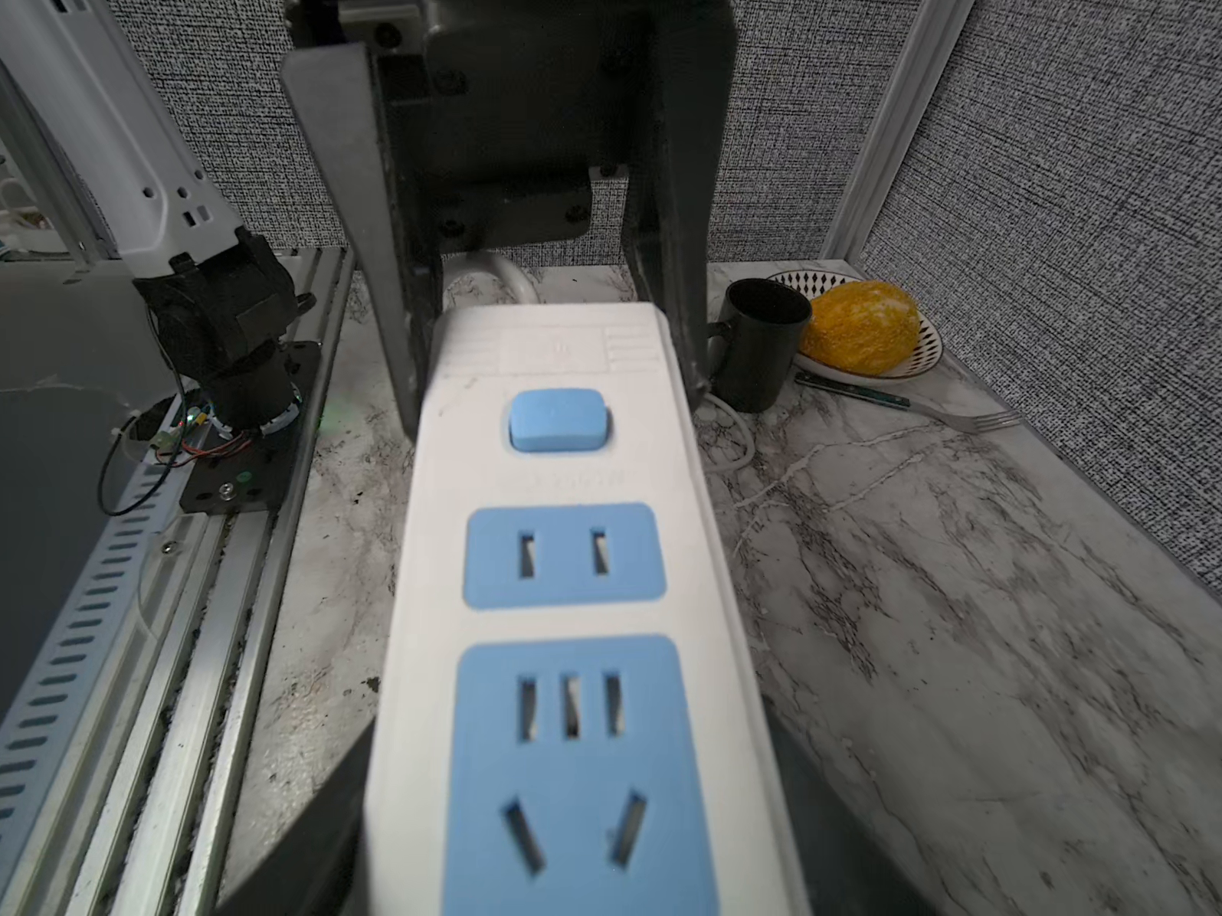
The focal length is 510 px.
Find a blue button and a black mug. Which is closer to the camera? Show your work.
Blue button: pixel (561, 420), depth ≈ 11.2 cm
Black mug: pixel (755, 362), depth ≈ 51.2 cm
Depths: 11.2 < 51.2
Closer: blue button
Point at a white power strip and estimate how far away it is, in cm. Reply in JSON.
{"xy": [576, 770], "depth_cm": 6.9}
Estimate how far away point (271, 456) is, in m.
0.436
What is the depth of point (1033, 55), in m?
0.550
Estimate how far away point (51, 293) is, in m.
0.586
